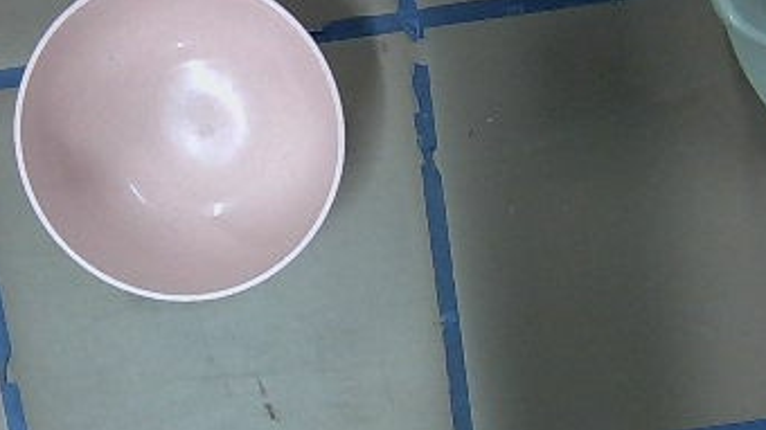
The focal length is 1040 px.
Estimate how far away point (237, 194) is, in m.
0.530
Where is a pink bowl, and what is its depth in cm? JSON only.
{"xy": [179, 131], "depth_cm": 52.7}
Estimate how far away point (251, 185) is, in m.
0.529
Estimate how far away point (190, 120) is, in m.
0.527
